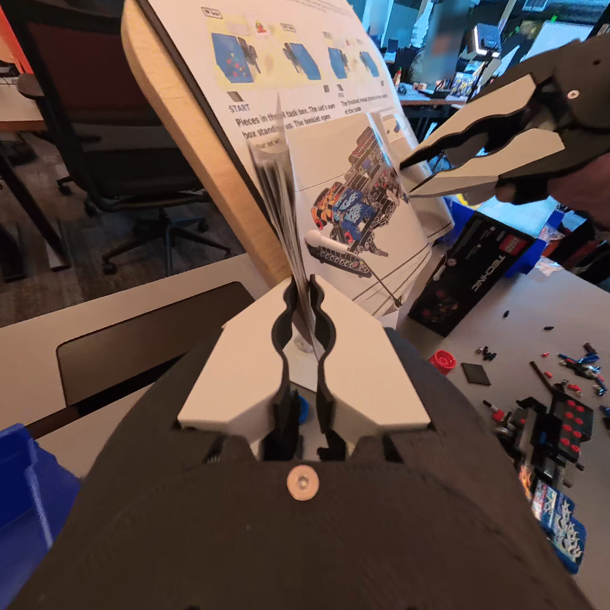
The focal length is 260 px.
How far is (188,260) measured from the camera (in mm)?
1545

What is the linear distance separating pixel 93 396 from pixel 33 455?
0.133 metres

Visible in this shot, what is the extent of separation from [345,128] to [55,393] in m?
0.404

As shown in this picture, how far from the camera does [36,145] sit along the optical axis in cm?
231.1

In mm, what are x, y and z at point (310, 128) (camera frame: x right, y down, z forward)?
(4, -119, 173)

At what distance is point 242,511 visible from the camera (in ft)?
0.148

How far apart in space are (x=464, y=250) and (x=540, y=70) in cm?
18.3

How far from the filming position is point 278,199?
13.5 centimetres

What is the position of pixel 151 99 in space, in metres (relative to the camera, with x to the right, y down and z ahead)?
(-0.071, -0.095, 0.119)

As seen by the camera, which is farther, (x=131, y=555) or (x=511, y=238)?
(x=511, y=238)

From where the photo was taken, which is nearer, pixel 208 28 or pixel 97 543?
pixel 97 543

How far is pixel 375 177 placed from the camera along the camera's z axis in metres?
0.207

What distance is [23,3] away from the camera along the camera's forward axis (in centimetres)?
59.2

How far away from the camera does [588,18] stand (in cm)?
374.9

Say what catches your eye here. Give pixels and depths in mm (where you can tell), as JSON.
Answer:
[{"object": "black tile", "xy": [475, 373], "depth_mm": 384}, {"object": "big printed sheet", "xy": [280, 59], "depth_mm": 173}, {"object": "pale grey table", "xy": [445, 346], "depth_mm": 415}, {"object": "wire page holder", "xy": [325, 240]}, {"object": "half-built lego model", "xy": [554, 439], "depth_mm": 249}, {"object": "black set box", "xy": [468, 277], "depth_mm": 351}]

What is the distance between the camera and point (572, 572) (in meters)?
0.206

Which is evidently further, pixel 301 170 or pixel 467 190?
pixel 467 190

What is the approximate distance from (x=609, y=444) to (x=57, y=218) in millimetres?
2516
